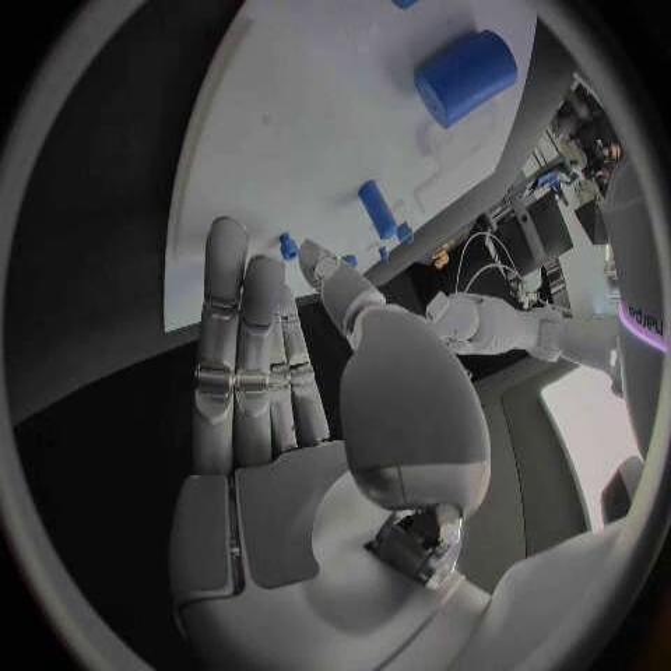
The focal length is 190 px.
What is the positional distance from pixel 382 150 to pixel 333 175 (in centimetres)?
4.3

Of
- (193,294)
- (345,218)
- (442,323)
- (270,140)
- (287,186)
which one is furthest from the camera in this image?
(442,323)

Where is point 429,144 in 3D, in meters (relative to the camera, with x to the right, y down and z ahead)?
(0.088, -0.138, 0.123)

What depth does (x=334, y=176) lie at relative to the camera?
4.70 inches

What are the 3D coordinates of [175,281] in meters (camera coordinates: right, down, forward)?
(-0.117, -0.032, 0.108)

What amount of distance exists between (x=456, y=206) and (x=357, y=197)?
324 millimetres

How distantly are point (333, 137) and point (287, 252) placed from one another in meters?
0.07

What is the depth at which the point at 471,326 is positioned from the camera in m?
0.34

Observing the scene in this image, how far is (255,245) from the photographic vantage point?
5.41 inches

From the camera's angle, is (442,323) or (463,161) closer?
(463,161)

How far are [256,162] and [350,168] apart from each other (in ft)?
0.24

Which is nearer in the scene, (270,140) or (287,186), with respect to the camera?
(270,140)

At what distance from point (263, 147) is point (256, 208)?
1.52 inches

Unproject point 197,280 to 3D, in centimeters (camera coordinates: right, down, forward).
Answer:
(-11.0, -3.5, 12.6)

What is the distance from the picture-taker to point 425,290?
2467mm

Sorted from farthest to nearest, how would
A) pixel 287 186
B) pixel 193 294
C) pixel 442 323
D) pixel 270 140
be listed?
1. pixel 442 323
2. pixel 193 294
3. pixel 287 186
4. pixel 270 140

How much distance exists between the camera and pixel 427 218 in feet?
0.97

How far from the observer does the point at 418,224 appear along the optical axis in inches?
11.94

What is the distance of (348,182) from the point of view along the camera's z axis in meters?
0.13

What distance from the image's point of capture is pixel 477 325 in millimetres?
341

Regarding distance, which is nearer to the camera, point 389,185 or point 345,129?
point 345,129

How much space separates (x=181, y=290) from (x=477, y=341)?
502mm

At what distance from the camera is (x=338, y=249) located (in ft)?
0.79
